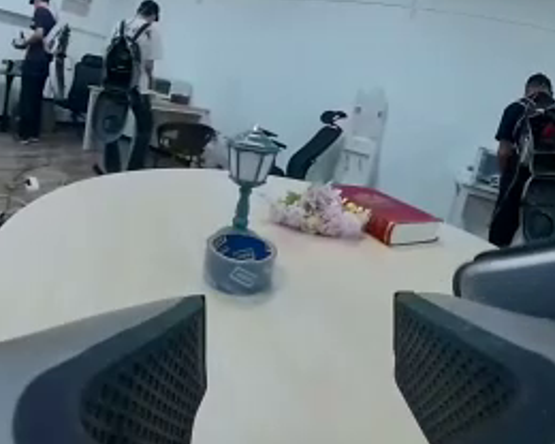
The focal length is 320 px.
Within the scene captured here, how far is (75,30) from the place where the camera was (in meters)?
3.844

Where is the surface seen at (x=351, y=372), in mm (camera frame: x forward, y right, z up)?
(315, 70, -152)

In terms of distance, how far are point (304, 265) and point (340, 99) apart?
2789mm

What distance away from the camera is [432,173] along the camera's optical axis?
2671 mm

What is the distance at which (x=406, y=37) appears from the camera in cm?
253.2

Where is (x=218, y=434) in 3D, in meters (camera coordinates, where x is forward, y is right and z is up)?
(0.230, -0.044, -0.159)

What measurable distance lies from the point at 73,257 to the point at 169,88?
12.535 ft

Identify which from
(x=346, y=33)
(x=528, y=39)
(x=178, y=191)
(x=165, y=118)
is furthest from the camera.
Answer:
(x=165, y=118)

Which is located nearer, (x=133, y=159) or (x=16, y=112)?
(x=133, y=159)

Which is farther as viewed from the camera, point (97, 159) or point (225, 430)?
point (97, 159)

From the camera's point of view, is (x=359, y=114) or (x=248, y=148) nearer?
(x=248, y=148)

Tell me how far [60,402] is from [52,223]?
0.493m

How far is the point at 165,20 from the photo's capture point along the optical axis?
3859mm

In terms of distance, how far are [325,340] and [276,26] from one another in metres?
3.568

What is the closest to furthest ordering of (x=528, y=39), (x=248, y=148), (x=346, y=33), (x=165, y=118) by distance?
(x=248, y=148), (x=528, y=39), (x=346, y=33), (x=165, y=118)

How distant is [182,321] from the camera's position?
0.085 metres

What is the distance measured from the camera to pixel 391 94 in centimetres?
270.4

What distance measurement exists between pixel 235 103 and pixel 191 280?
343.5cm

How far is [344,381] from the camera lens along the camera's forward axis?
30.3 cm

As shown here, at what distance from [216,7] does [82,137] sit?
100.46 inches

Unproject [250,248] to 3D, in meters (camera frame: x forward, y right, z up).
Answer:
(0.460, -0.037, -0.038)

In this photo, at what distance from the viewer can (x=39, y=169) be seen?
2.620 m

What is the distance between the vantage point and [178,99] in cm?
361.8
